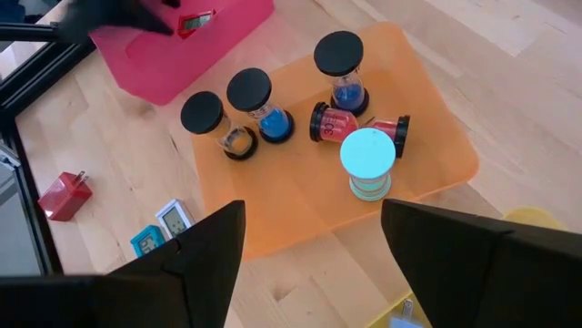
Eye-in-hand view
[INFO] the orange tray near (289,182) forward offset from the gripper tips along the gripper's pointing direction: 23 cm
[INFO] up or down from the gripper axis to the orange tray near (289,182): down
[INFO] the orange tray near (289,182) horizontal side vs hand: left
